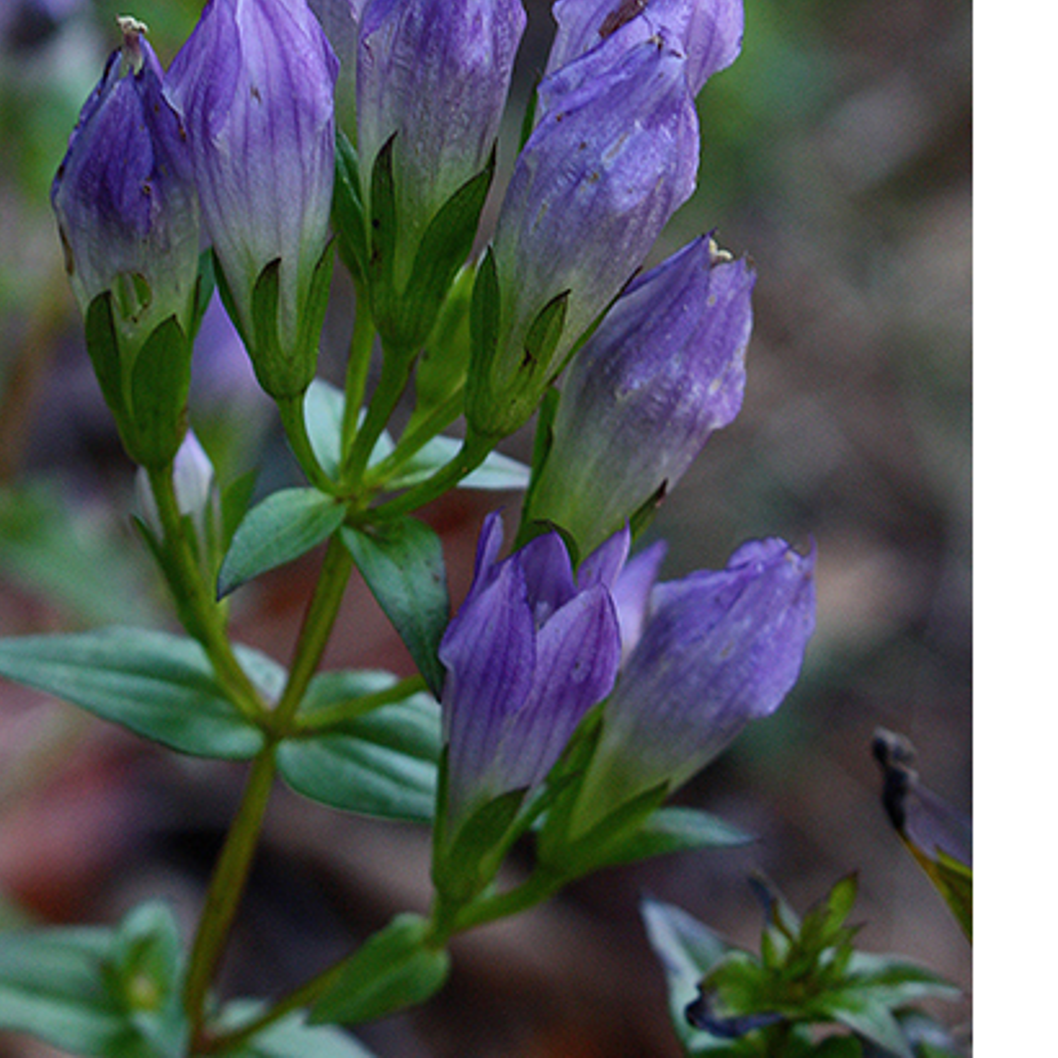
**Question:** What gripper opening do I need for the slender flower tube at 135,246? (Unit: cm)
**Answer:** 1.1 cm

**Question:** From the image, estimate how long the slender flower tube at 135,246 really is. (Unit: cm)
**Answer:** 3.7 cm

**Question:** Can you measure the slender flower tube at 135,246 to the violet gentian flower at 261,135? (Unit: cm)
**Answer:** 1.5 cm

